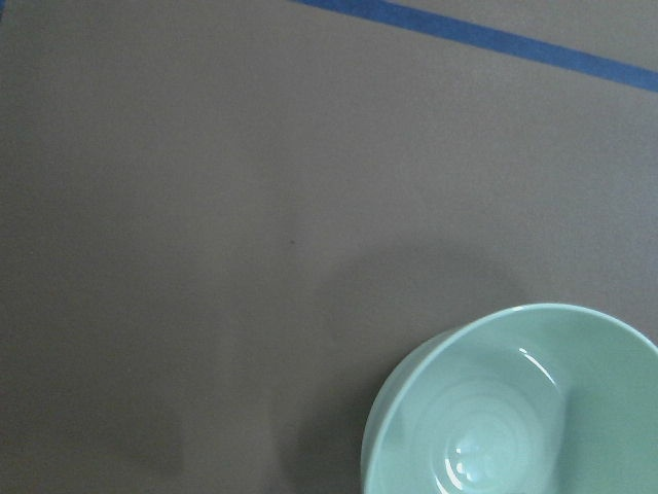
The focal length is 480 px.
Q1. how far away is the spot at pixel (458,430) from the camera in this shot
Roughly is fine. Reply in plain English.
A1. I'd say 18 cm.

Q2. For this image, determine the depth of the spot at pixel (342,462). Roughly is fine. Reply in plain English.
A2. 18 cm.

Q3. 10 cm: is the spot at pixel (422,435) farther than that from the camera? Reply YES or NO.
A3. YES

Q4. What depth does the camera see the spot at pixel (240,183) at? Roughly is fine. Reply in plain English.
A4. About 18 cm.

